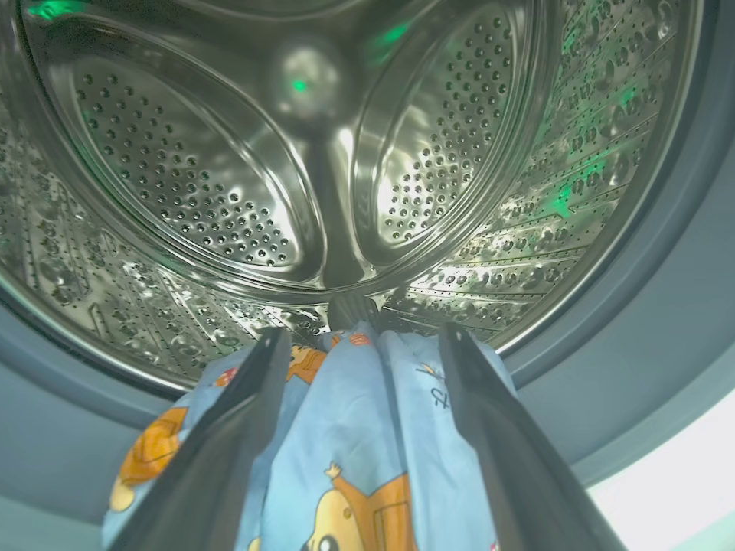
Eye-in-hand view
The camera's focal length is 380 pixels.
(1) what depth is the steel drum at (268, 152) at
Roughly is fine.
Solution: 38 cm
(2) How far from the camera would you say the spot at pixel (261, 73) is? Roughly is fine.
Solution: 33 cm
(3) For this image, determine the depth of the spot at pixel (497, 216). Roughly is fine.
Solution: 42 cm
(4) How much distance separates the camera from the grey gasket at (690, 306)? Roughly is fine.
Solution: 15 cm
(5) From the camera, how far is the blue garment at (360, 428)? Roughly is fine.
Solution: 14 cm
